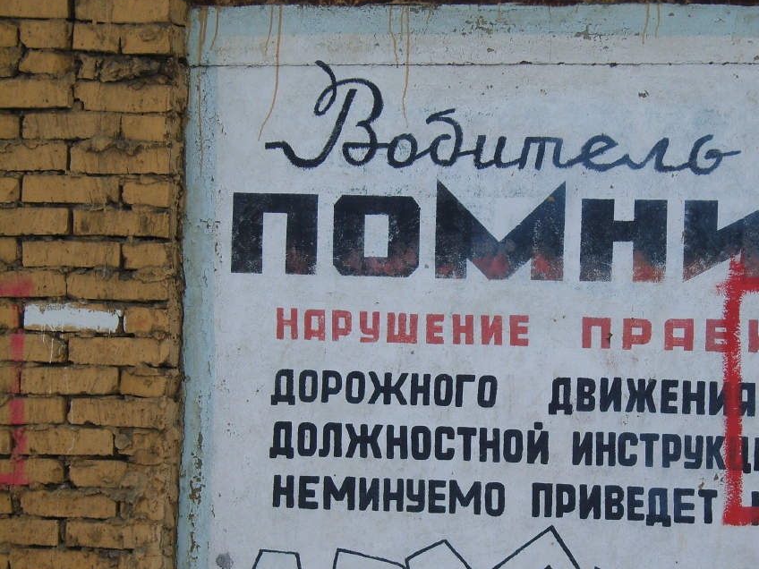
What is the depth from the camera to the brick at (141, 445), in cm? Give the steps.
Edges: (113, 440), (175, 444)
Real size across the view ~ 15.7 cm
Size in pixels = sqrt((175 - 113)**2 + (444 - 440)**2) = 62 px
Focal length ~ 2230 px
Depth = focal length * real size / size in pixels = 2230 * 15.7 / 62 = 564.7 cm
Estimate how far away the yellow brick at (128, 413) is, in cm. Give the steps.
Edges: (68, 414), (177, 414)
Real size across the view ~ 27.0 cm
Size in pixels = 177 - 68 = 109 px
Depth = focal length * real size / size in pixels = 2230 * 27.0 / 109 = 552.4 cm
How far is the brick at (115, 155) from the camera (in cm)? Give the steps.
Edges: (70, 155), (172, 155)
Real size across the view ~ 25.3 cm
Size in pixels = 172 - 70 = 102 px
Depth = focal length * real size / size in pixels = 2230 * 25.3 / 102 = 553.1 cm
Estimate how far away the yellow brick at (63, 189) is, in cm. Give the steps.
Edges: (22, 188), (118, 190)
Real size across the view ~ 23.9 cm
Size in pixels = sqrt((118 - 22)**2 + (190 - 188)**2) = 96 px
Depth = focal length * real size / size in pixels = 2230 * 23.9 / 96 = 555.2 cm
